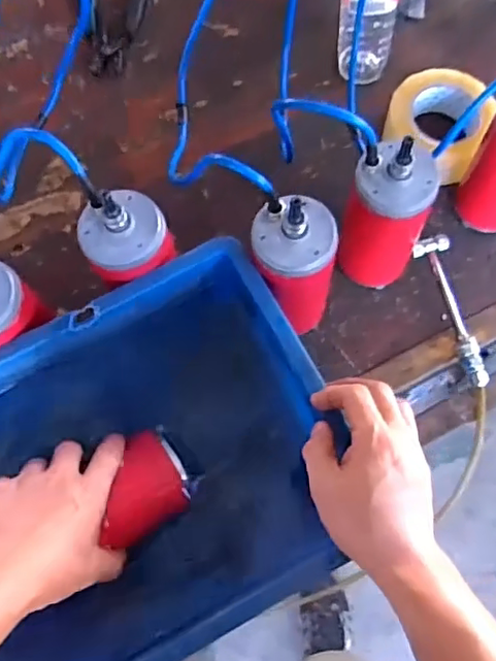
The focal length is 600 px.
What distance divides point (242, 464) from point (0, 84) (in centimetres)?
58.6

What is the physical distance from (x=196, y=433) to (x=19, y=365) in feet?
0.576

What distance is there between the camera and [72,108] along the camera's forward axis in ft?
2.561

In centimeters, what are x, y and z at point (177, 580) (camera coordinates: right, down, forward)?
(-6.7, 24.0, 56.4)

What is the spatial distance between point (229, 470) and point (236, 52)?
0.526m

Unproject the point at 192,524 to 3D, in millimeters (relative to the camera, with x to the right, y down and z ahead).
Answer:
(-54, 190, 576)

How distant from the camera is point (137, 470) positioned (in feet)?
1.687

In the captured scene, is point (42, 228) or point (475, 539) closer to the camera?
point (42, 228)

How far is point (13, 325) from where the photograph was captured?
51.9 centimetres

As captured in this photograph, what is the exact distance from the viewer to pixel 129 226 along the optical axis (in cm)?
52.2

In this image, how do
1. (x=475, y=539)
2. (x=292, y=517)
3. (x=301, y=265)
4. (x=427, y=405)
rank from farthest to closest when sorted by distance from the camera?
(x=475, y=539) > (x=427, y=405) > (x=292, y=517) > (x=301, y=265)

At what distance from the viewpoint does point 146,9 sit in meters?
0.806

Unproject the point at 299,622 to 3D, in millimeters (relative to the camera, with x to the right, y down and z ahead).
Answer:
(114, 644, 1281)

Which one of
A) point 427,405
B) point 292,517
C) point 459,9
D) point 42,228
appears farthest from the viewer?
point 459,9

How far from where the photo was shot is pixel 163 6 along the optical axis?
0.802m

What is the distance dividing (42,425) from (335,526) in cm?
30.6

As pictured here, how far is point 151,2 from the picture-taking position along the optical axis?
2.656 ft

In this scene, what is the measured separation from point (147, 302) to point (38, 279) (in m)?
0.226

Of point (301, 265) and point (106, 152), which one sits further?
point (106, 152)

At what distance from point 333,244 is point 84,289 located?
0.332 m

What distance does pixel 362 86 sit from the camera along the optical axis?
790 millimetres

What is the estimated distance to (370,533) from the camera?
0.403m

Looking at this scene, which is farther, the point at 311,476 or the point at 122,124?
the point at 122,124
